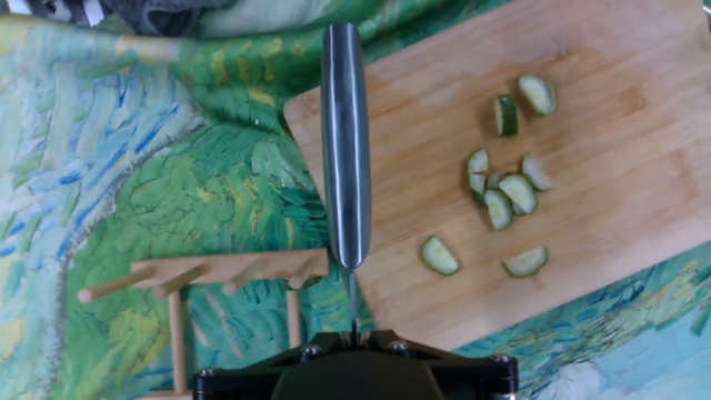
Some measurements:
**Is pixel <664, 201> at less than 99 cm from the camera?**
Yes

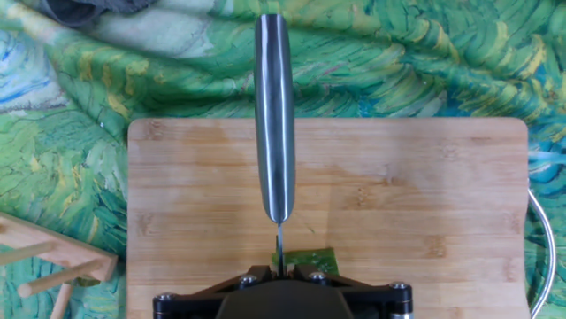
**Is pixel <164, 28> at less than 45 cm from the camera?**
Yes

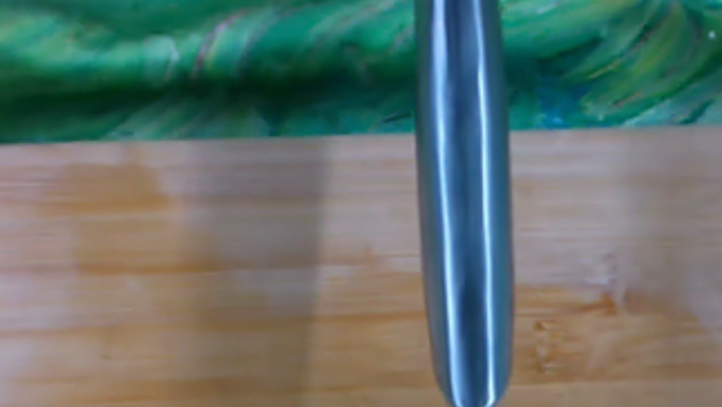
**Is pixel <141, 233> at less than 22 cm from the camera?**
No

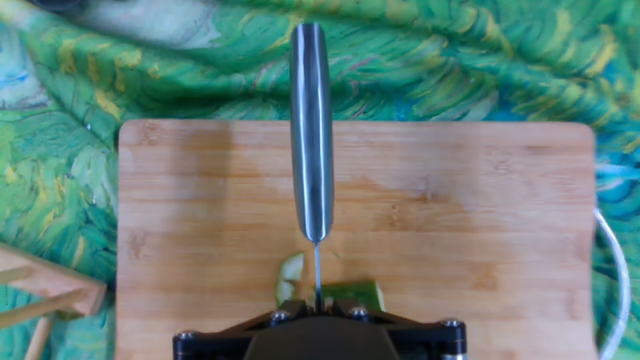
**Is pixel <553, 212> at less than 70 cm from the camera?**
Yes

